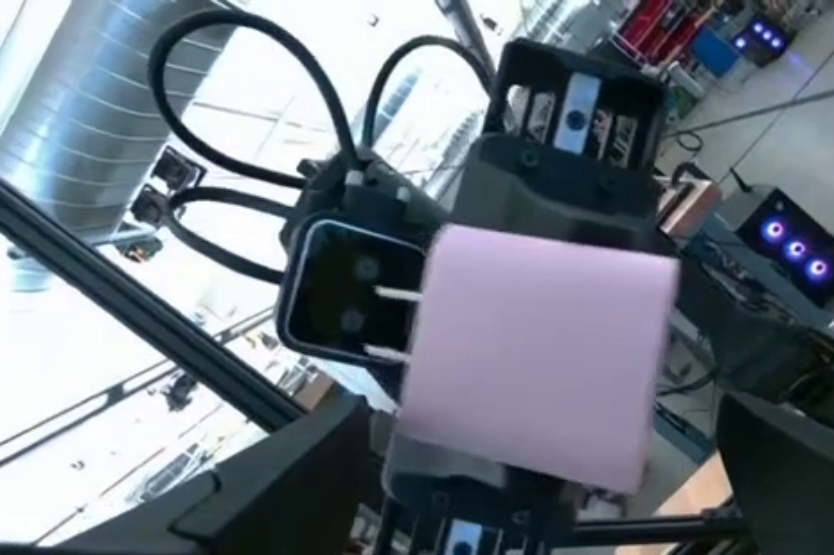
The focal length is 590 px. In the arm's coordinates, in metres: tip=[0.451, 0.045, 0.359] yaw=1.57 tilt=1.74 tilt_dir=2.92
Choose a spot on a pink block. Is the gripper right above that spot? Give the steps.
Pink block: at (536, 360)
Going straight down, the gripper lands at: (551, 419)
Error right in the picture ~ 0.007 m (measured in the arm's xy plane; from this camera angle, the point appears left of the landing spot)
Error up in the picture ~ -0.006 m (measured in the arm's xy plane; from this camera angle, the point appears above the landing spot)
Picture right, in the arm's axes = (cos(yaw), sin(yaw)) = (cos(1.57), sin(1.57)) = (0.001, 1.000)
Picture up, in the arm's axes = (-sin(yaw), cos(yaw)) = (-1.000, 0.001)
Move = error right * picture right + error up * picture up = 0.007 * (0.001, 1.000) + (-0.006) * (-1.000, 0.001) = (0.006, 0.007) m
Target = tip + move = (0.451, 0.045) + (0.006, 0.007) = (0.457, 0.052) m
Distance to move = sqrt(0.006**2 + 0.007**2) = 0.009 m
Lined up (within 0.02 m)? 0.009 < 0.02, so yes
